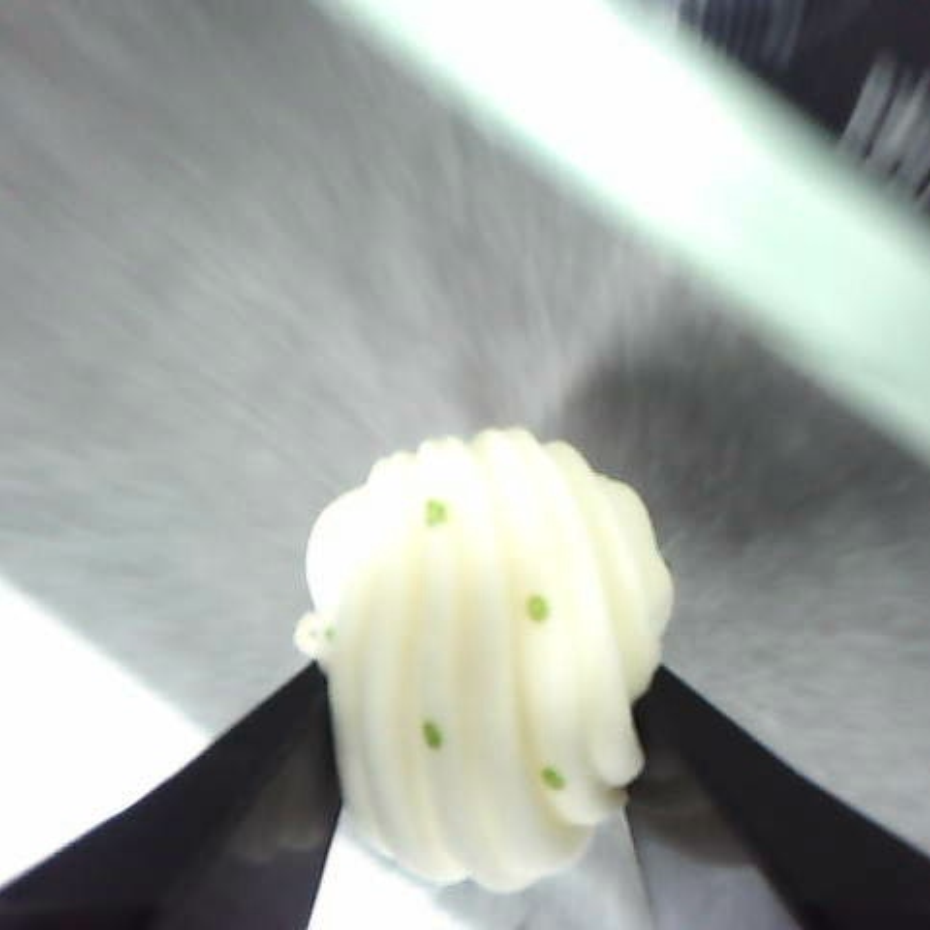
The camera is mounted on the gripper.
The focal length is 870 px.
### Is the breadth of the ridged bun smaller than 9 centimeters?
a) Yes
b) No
a

